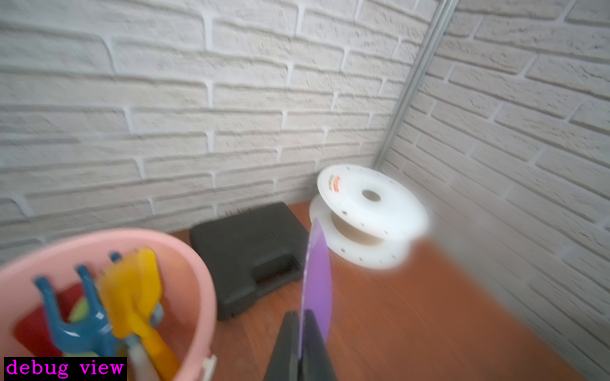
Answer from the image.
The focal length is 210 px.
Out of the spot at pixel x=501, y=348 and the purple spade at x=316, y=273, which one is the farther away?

The spot at pixel x=501, y=348

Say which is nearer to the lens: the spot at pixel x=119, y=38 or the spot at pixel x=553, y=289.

The spot at pixel x=119, y=38

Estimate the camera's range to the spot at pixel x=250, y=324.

0.379 meters

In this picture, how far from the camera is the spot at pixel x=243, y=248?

0.424 meters

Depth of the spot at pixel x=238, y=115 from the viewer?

0.458 meters

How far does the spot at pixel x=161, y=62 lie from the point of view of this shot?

0.346 meters

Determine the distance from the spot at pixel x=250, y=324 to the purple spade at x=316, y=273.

0.335 meters

